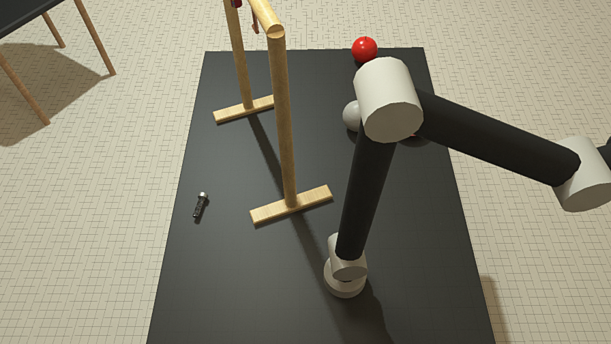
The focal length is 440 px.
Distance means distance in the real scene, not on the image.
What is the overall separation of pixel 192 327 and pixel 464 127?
1.780 feet

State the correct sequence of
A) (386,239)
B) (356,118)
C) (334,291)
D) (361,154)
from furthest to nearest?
(356,118), (386,239), (334,291), (361,154)

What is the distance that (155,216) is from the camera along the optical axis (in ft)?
5.473

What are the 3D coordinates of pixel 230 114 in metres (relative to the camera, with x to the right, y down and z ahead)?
(-0.166, -0.128, 0.987)

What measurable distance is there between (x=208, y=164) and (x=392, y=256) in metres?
0.415

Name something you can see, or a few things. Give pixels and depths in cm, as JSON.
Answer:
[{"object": "bolt", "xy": [200, 204], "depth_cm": 84.7}]

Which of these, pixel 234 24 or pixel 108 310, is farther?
pixel 108 310

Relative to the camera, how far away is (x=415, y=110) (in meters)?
0.394

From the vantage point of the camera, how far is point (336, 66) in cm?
108.9

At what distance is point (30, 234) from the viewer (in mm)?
1636

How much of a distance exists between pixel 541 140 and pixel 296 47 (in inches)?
75.06

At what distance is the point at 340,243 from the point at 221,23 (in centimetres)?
200.3

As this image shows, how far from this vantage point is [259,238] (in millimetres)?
817

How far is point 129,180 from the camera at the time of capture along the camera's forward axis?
1.769 metres

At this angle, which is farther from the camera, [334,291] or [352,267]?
[334,291]

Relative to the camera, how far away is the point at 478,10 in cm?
237.4

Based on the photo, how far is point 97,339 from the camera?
140.7 cm

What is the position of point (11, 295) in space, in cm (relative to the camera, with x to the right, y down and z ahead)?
(-99.5, 41.8, 149.9)
